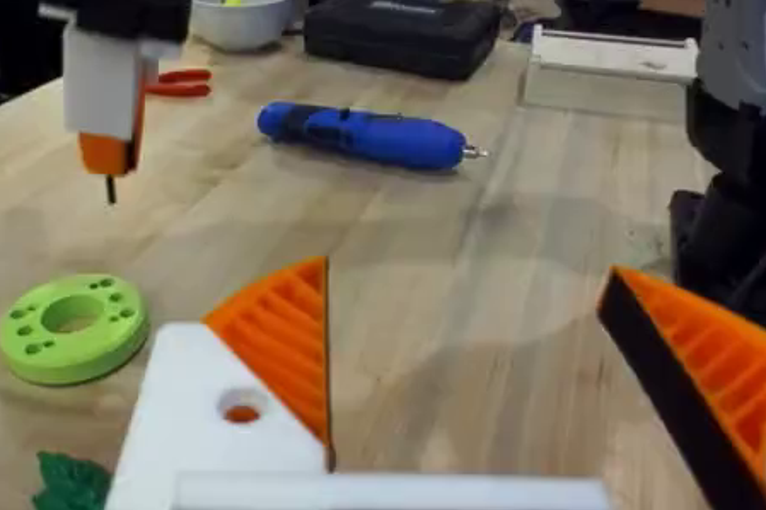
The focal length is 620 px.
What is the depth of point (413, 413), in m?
0.361
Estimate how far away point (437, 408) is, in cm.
36.5
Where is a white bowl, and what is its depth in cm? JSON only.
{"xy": [237, 28], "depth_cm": 81.7}
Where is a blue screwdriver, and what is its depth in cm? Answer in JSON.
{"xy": [415, 144], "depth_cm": 57.0}
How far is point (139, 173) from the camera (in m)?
0.584
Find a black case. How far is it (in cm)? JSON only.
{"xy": [365, 28], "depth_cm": 79.3}
